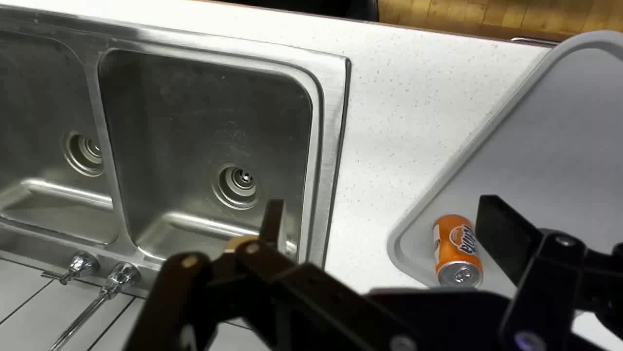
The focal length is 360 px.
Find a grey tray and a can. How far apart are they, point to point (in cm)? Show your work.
Grey tray: at (541, 159), depth ≈ 46.9 cm
Can: at (457, 257), depth ≈ 46.0 cm
Offset in the image plane ≈ 17.1 cm
Depth offset = 46.9 − 46.0 = 0.9 cm
Distance = √(offset in the image plane² + depth offset²) = √(17.1² + 0.9²) = 17.1 cm
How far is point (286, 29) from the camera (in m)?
0.47
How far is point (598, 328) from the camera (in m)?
0.55
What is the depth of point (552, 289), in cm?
8.9
